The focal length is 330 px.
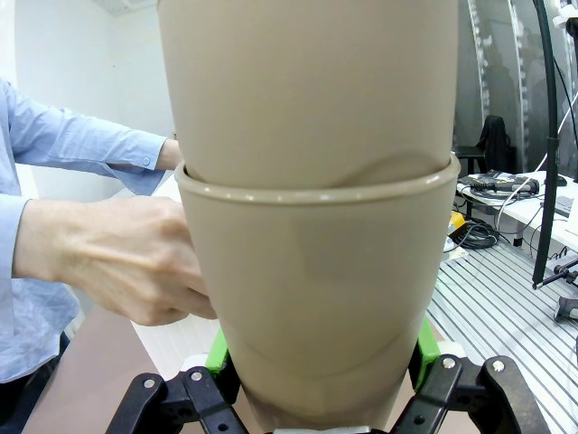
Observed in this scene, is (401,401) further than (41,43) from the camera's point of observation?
No

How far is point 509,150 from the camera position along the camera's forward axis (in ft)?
8.40

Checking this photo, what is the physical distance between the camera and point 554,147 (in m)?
0.41

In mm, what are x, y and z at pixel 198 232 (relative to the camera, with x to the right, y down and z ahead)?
(-21, 2, 74)

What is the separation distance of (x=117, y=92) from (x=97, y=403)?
3.28 meters

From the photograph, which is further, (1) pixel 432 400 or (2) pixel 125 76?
(2) pixel 125 76

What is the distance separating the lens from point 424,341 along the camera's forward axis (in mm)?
105

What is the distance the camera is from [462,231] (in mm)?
932

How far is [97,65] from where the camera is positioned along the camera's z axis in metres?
2.37

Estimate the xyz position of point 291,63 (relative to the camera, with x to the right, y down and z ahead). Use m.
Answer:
(0.000, -0.026, 0.050)

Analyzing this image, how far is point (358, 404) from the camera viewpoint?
96 millimetres

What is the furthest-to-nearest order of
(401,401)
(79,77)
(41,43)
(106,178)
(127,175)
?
(106,178) → (79,77) → (41,43) → (127,175) → (401,401)

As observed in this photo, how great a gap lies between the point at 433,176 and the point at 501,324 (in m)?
0.68

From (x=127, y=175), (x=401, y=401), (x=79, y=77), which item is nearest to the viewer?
(x=401, y=401)

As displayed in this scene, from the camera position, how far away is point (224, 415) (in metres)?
0.08

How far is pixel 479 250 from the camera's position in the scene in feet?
2.85

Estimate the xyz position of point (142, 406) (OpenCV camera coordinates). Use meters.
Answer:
(-0.042, 0.052, 0.075)

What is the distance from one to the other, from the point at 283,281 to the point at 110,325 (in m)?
0.59

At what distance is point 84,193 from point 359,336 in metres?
2.53

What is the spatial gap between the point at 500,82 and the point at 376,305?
356.4 cm

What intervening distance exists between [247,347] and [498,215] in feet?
3.43

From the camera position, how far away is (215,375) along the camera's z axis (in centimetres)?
10.1

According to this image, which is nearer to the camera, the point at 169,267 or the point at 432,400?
the point at 432,400
